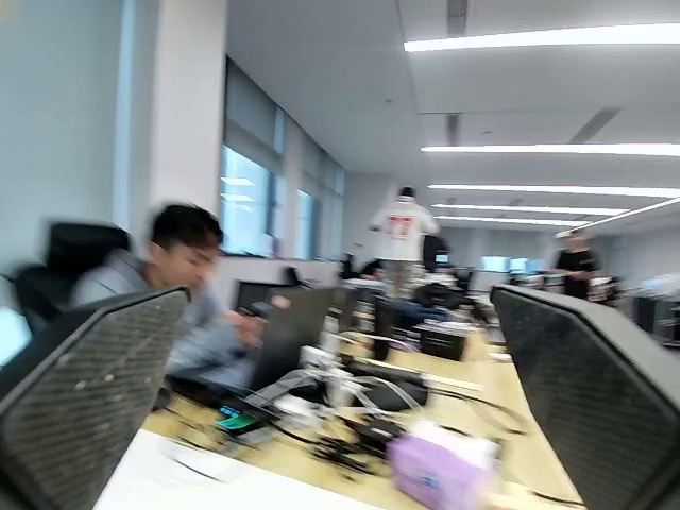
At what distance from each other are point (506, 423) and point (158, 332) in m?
0.851

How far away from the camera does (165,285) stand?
893 mm

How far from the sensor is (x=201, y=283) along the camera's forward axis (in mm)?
933

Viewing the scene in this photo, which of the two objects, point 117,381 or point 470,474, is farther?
point 470,474

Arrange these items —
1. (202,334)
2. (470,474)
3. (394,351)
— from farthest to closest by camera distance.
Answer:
(394,351) > (202,334) > (470,474)

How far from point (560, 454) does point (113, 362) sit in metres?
0.091

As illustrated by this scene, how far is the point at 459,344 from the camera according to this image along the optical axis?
3.946 feet

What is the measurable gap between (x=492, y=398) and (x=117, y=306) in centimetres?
98.3

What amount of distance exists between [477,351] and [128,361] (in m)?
1.421

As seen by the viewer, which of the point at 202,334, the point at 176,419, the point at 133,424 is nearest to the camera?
the point at 133,424

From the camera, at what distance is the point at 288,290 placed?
687mm

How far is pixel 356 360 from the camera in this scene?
983 millimetres

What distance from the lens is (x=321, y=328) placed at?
0.900 m

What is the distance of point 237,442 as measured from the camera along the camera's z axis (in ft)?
1.807

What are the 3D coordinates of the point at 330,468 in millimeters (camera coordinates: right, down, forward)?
(-14, 312, 517)

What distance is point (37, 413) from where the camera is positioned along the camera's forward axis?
4.7 centimetres

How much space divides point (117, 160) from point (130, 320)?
1996 mm

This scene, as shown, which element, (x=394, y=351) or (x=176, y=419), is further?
(x=394, y=351)

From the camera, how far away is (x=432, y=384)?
3.020 feet

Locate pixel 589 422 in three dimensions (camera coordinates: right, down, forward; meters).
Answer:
(0.045, 0.027, 0.058)

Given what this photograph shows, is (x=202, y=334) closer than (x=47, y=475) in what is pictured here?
No

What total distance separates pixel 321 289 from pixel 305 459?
0.394 metres

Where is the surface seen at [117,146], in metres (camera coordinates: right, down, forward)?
(-1.125, -0.643, 1.630)
